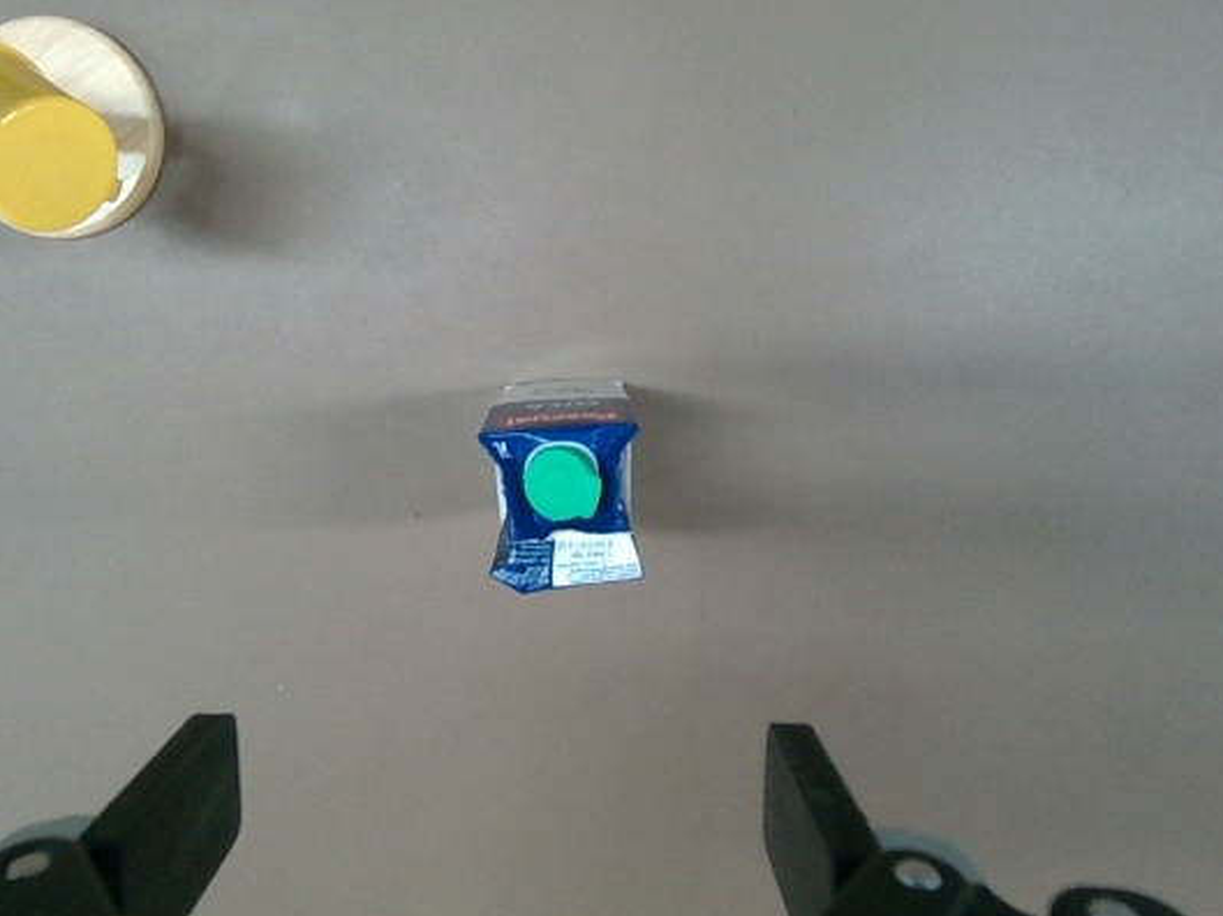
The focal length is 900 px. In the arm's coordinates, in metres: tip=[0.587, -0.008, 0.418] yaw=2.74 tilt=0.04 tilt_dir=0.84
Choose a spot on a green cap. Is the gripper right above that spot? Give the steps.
Green cap: pixel (560, 479)
Spot straight below the gripper: (542, 514)
Offset right in the image ≈ 0.008 m
Offset up in the image ≈ 0.015 m
Image right, in the arm's axes = (cos(yaw), sin(yaw)) = (cos(2.74), sin(2.74)) = (-0.920, 0.391)
Image up, in the arm's axes = (-sin(yaw), cos(yaw)) = (-0.391, -0.920)
Move = offset right · image right + offset up · image up = 0.008 · (-0.920, 0.391) + 0.015 · (-0.391, -0.920) = (-0.013, -0.011) m
Target = tip + move = (0.587, -0.008) + (-0.013, -0.011) = (0.574, -0.019) m
Length of the move = √((-0.013)² + (-0.011)²) = 0.017 m
Lined up (within 0.02 m)? 0.017 < 0.02, so yes
